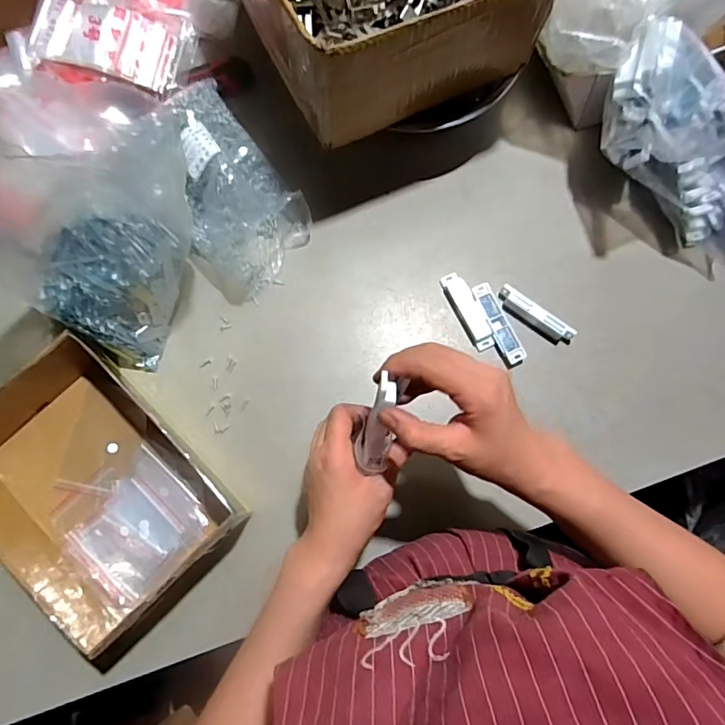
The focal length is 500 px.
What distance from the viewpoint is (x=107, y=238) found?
0.51m

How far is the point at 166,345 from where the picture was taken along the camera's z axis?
54.7 centimetres

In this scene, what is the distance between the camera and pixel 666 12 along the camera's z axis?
1.697 feet

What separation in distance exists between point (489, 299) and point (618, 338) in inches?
5.85

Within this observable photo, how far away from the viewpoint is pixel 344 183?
0.66 meters

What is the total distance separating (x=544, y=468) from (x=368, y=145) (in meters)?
0.46

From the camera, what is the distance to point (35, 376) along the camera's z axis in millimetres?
483

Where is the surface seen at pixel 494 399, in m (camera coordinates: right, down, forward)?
(0.092, 0.027, 0.350)

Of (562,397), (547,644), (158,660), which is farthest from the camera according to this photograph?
(562,397)

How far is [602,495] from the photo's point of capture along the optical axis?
38.0cm

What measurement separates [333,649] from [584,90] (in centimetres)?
61.7

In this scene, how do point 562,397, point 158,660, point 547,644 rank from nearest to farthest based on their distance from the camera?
point 547,644 < point 158,660 < point 562,397

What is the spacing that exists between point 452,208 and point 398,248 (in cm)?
8.5

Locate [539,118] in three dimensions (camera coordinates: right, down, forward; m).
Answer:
(0.207, -0.286, 0.616)

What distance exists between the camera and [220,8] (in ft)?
2.08

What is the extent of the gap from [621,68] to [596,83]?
74mm

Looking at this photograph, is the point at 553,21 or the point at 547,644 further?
the point at 553,21

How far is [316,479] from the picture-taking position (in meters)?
0.41

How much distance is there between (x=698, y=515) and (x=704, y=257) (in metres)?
0.49

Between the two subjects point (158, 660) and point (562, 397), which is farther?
point (562, 397)

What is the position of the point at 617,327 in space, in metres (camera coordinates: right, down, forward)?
(0.281, -0.038, 0.565)

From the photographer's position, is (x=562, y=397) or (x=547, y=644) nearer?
(x=547, y=644)

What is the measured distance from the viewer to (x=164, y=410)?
0.53 meters
